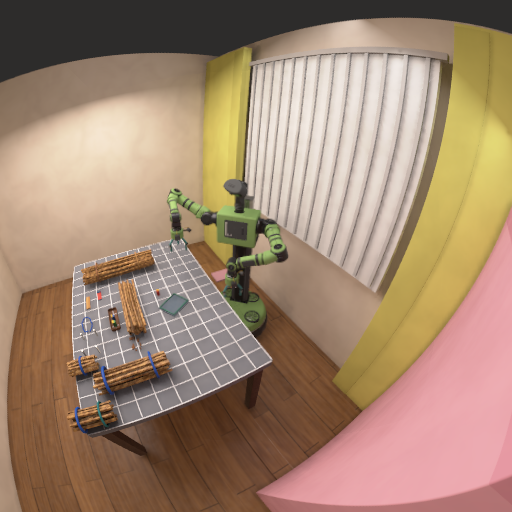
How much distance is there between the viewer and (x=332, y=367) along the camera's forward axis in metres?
1.88

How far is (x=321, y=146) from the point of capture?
1.35 meters

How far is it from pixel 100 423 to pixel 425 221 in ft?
5.59

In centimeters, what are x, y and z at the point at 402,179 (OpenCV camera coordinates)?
(73.9, -38.6, 99.0)

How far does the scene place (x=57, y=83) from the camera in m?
1.32

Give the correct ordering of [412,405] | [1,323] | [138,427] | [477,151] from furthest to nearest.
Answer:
1. [1,323]
2. [138,427]
3. [477,151]
4. [412,405]

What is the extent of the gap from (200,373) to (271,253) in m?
0.73

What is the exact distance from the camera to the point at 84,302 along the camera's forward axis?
50.50 inches

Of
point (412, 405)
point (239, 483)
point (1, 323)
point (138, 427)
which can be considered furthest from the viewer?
point (1, 323)

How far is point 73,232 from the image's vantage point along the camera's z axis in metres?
2.27

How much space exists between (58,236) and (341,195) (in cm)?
303.2

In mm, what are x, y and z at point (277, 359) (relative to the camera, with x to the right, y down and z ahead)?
(189, 910, 1937)

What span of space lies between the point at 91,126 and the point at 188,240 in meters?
2.05

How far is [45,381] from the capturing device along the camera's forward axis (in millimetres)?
1311

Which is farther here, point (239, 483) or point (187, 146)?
point (187, 146)

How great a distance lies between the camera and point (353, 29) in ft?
2.90

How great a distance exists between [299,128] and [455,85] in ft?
3.51

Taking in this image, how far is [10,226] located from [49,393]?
1.93m

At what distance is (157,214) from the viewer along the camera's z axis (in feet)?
9.36

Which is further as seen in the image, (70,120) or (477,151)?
(70,120)

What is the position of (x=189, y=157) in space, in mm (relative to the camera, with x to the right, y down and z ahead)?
(-832, -1232, 2702)

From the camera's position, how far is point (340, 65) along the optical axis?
39.85 inches

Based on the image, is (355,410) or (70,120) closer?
(355,410)
